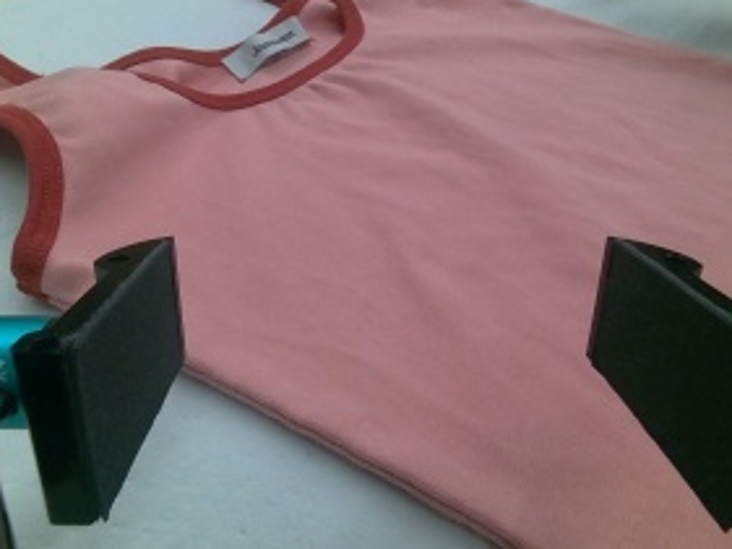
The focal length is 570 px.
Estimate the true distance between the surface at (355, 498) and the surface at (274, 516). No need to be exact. 2 centimeters
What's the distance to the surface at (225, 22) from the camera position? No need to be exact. 32 centimeters
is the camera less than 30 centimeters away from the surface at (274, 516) yes
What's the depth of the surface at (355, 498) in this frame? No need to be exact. 13 centimeters
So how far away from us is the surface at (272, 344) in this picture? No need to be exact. 15 centimeters
